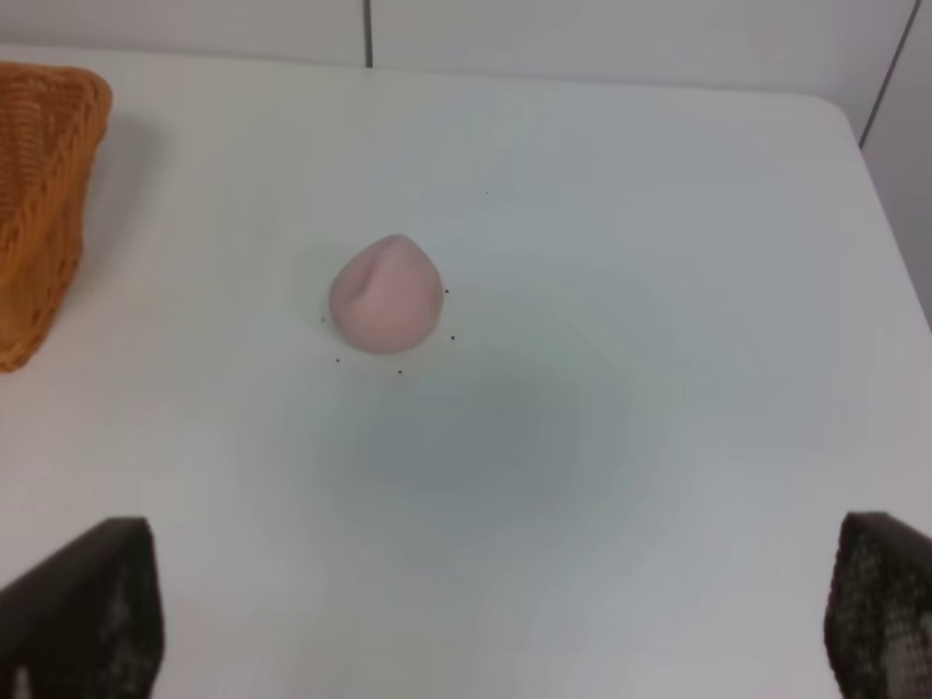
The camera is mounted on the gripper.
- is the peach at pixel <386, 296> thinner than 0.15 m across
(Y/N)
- Y
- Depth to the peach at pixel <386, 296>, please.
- Roughly 47.5 cm
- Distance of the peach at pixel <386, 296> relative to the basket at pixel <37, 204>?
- Roughly 18.4 cm
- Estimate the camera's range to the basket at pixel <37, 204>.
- Roughly 45.6 cm
